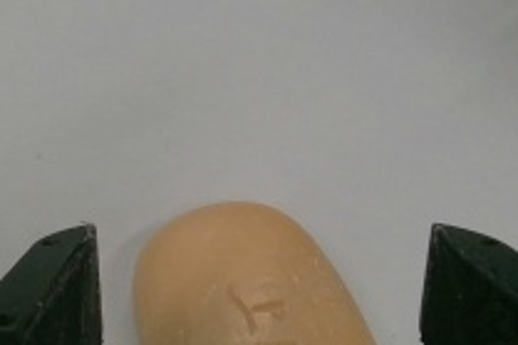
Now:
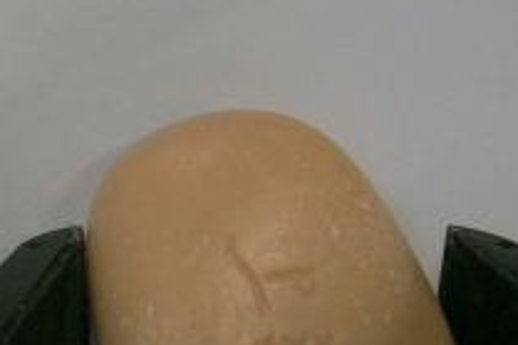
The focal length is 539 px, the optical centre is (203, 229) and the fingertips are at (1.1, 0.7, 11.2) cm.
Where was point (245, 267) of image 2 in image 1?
[240, 303]
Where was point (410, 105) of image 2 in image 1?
[349, 191]
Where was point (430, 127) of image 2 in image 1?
[363, 206]
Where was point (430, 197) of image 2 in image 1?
[364, 256]
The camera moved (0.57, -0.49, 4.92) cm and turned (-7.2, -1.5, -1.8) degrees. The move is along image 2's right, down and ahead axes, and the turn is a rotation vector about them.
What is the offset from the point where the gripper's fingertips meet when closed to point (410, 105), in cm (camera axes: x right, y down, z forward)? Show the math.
Same point in image 1: (349, 191)
Lens distortion: small
With the camera's turn undone = (349, 191) rotated by (7.2, 1.5, 1.8) degrees = (369, 126)
Shift in x = 369 - 410 = -41 px
Pixels from centre = 369 - 203 = 166 px
Depth = (focal length * move right - pixels from centre * move ahead) / shift = (539 * 0.57 - 166 * 4.92) / (-41) = (307.23 - 816.72) / (-41) = -509.49 / (-41) = 12.4 cm
Right of the camera = (x - centre x) * depth / focal length = (410 - 203) * 12.4 / 539 = 4.8 cm
Down from the camera = (y - centre y) * depth / focal length = (105 - 229) * 12.4 / 539 = -2.9 cm
Offset = (right, down, depth) - fingertips = (4.8, -2.9, 12.4) - (1.1, 0.7, 11.2) = (3.7, -3.6, 1.2) cm
Between the fingers? no
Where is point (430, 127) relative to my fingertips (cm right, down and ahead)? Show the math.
Same point in image 1: (363, 206)
Lens distortion: small
With the camera's turn undone = (363, 206) rotated by (7.2, 1.5, 1.8) degrees = (382, 142)
Shift in x = 382 - 430 = -48 px
Pixels from centre = 382 - 203 = 179 px
Depth = (focal length * move right - pixels from centre * move ahead) / shift = (539 * 0.57 - 179 * 4.92) / (-48) = (307.23 - 880.68) / (-48) = -573.45 / (-48) = 11.9 cm
Right of the camera = (x - centre x) * depth / focal length = (430 - 203) * 11.9 / 539 = 5.0 cm
Down from the camera = (y - centre y) * depth / focal length = (127 - 229) * 11.9 / 539 = -2.3 cm
Offset = (right, down, depth) - fingertips = (5.0, -2.3, 11.9) - (1.1, 0.7, 11.2) = (3.9, -3.0, 0.7) cm
Between the fingers? no
